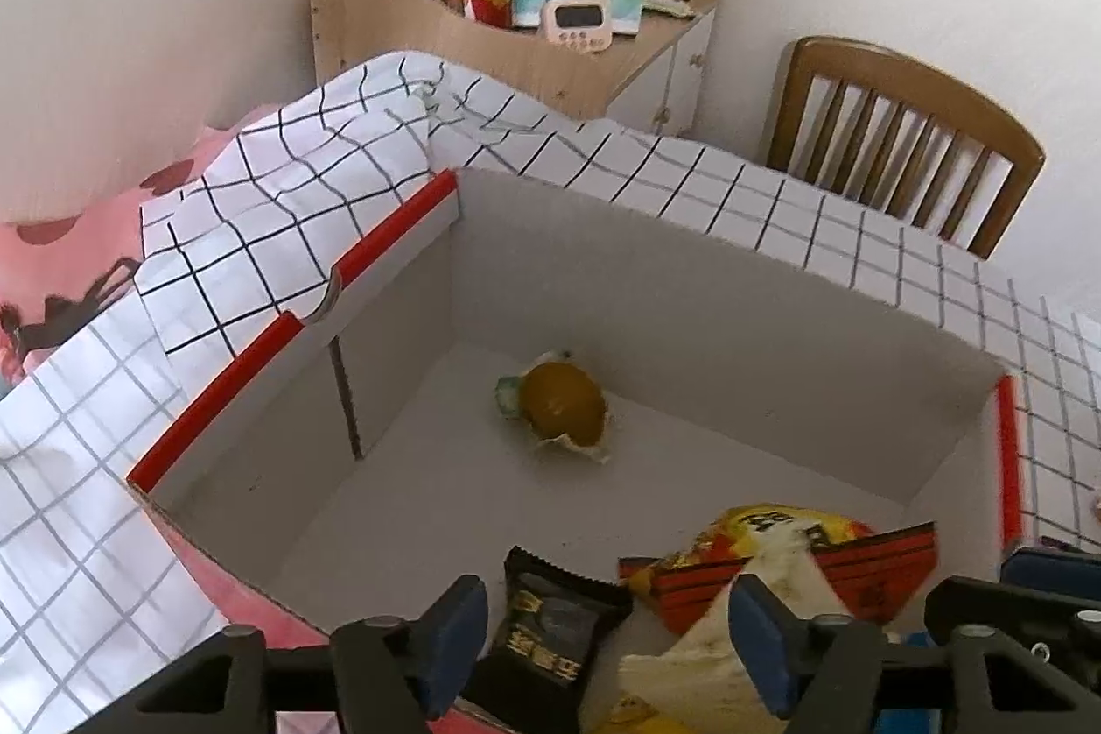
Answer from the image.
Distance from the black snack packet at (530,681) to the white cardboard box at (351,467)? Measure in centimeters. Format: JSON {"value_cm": 14.0}
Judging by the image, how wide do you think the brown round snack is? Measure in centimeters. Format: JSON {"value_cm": 4.3}
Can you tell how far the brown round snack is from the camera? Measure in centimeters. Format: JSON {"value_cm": 30.9}
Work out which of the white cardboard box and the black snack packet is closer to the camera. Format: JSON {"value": "black snack packet"}
